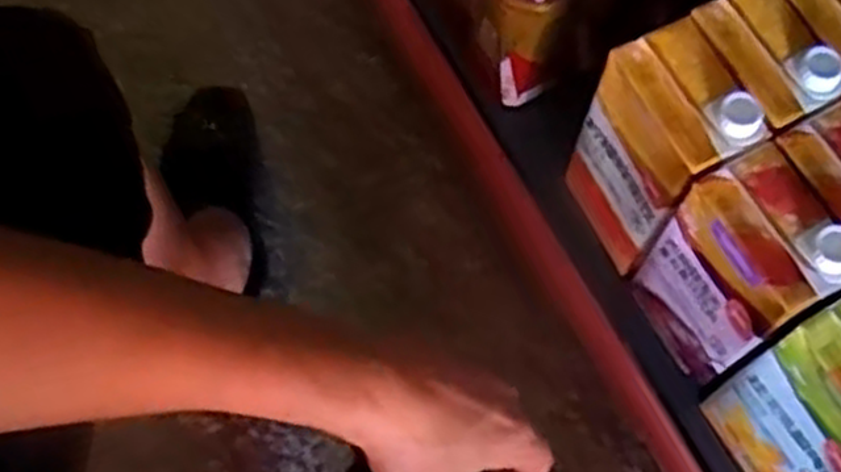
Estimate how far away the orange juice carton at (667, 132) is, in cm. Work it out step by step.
Opposite edges: (719, 56), (580, 208)
Real span ~ 13.8 cm
Span in pixels = sqrt((719 - 580)**2 + (208 - 56)**2) = 206 px
Focal length ~ 990 px
Distance = focal length * real span / span in pixels = 990 * 13.8 / 206 = 66.3 cm
